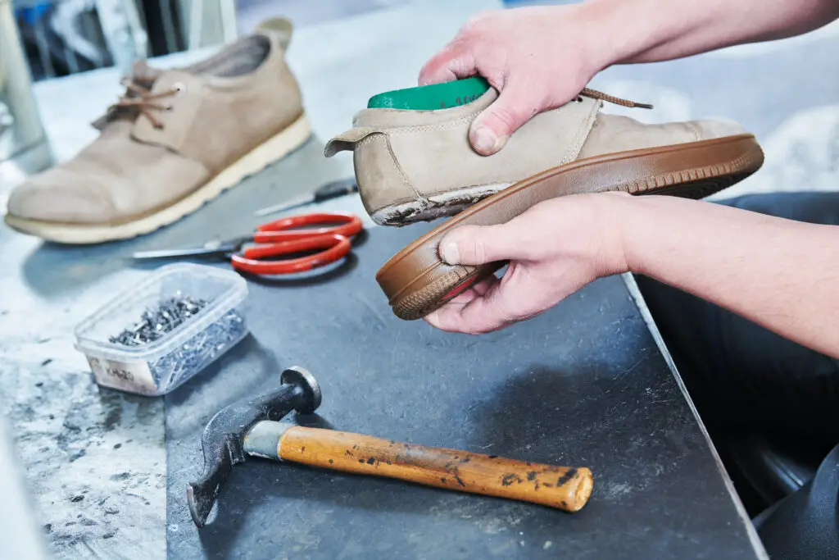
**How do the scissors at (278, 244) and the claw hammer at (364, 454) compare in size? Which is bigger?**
the claw hammer

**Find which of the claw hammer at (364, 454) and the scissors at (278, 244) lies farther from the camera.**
the scissors

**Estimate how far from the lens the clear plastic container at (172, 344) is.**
~80.3 cm

